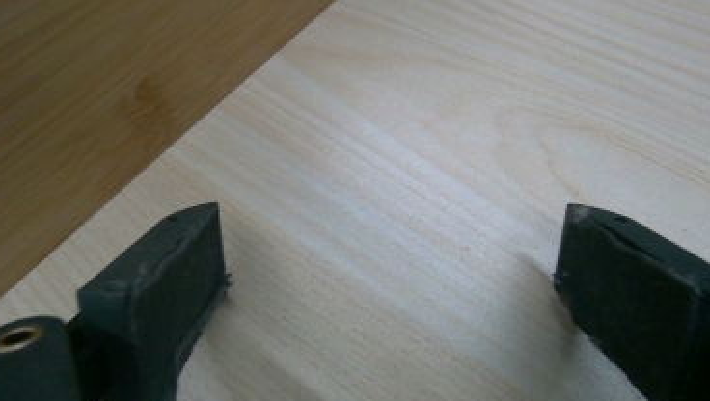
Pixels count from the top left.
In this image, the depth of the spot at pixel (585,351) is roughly 9 cm.
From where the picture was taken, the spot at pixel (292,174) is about 12 cm away.
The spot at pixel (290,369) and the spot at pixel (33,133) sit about 7 cm from each other.
